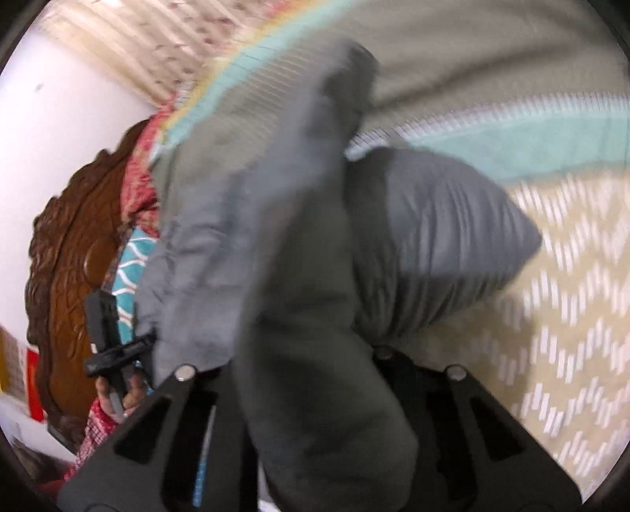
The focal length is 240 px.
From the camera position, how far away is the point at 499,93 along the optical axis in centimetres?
16.0

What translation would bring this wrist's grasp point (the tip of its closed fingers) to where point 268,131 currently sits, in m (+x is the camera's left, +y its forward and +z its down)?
(0.079, 0.213, -0.227)

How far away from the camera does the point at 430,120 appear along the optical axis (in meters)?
0.21

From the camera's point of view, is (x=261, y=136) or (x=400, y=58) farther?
(x=261, y=136)

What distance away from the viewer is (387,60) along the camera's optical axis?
21.4 cm

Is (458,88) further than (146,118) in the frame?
No

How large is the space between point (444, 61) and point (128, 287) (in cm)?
87.9

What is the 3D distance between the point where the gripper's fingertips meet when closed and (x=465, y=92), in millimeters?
275

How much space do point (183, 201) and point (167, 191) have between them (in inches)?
3.92

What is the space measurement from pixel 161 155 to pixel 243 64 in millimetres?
389

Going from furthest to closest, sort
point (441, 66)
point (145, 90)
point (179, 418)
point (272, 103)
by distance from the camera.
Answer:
point (145, 90) > point (272, 103) > point (441, 66) > point (179, 418)

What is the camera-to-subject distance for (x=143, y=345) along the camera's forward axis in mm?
214

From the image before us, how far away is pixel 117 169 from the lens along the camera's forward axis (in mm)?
828

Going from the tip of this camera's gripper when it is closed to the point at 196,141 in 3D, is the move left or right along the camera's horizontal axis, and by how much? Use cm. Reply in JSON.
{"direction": "left", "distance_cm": 29.0}

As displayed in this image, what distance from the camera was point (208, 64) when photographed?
43.8 centimetres

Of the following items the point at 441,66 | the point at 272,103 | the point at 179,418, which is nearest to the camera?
the point at 179,418

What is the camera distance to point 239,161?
38.6cm

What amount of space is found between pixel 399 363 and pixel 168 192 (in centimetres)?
71.7

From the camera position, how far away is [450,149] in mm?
197

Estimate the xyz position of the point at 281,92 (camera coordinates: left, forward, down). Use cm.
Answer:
(5.7, 31.1, -24.7)

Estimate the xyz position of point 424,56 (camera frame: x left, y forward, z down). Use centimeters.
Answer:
(-12.1, 19.0, -22.5)

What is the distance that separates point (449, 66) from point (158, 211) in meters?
0.79

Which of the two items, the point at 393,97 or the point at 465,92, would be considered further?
the point at 393,97

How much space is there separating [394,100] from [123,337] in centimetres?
82.8

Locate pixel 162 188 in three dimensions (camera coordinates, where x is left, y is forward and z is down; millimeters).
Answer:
(454, 588, -190)

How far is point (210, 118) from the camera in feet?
1.44

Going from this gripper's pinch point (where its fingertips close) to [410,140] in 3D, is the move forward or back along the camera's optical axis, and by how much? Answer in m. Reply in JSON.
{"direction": "forward", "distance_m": 0.097}
